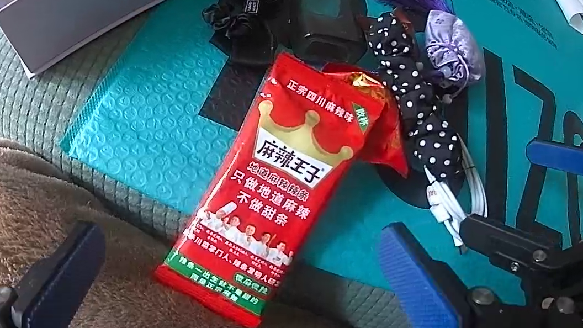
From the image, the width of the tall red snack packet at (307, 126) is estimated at 69 mm.
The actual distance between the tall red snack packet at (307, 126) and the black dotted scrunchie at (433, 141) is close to 96 mm.
